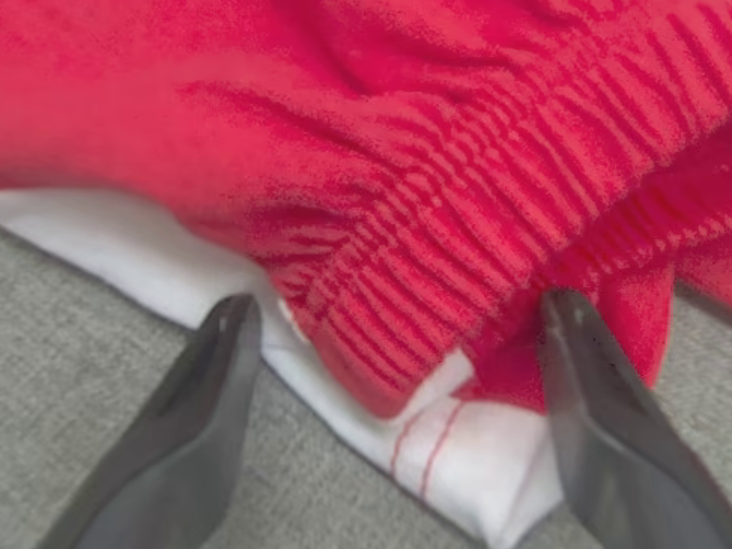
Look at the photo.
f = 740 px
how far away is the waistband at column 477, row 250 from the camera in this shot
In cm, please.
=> 8.0
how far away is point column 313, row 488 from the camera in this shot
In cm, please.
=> 10.5
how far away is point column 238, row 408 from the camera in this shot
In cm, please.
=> 8.8
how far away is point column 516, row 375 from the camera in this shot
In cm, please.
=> 10.0
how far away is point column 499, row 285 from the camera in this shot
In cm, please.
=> 8.0
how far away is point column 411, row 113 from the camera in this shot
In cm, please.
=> 8.0
